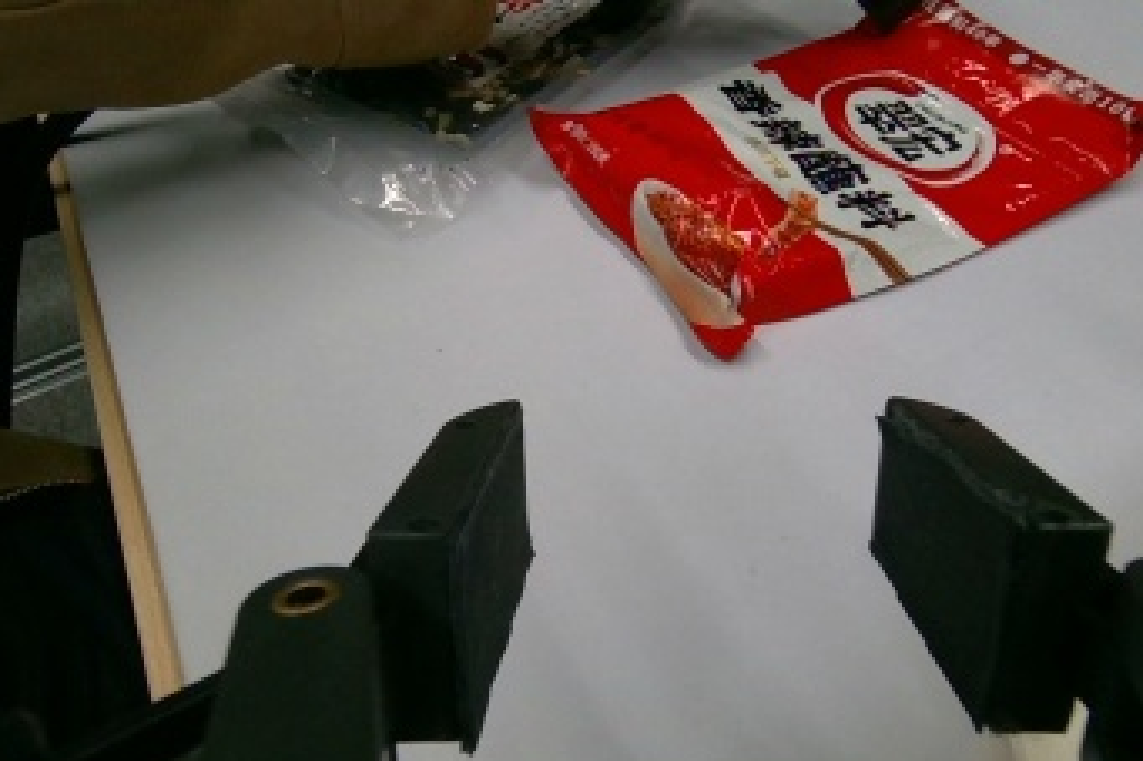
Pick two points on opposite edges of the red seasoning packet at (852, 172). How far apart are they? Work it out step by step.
Real size ≈ 21.6 cm
Endpoints: (621, 238), (1124, 96)
Apparent size = √((1124 - 621)² + (238 - 96)²) = 523 px
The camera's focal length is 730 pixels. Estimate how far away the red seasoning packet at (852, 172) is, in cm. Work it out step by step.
Distance = focal length × real size / apparent size = 730 × 21.6 / 523 = 30.1 cm
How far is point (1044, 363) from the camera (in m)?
0.24
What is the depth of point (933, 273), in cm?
26.5
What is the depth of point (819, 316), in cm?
25.5
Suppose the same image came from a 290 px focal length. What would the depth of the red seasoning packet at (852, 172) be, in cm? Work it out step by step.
Distance = focal length × real size / apparent size = 290 × 21.6 / 523 = 12.0 cm
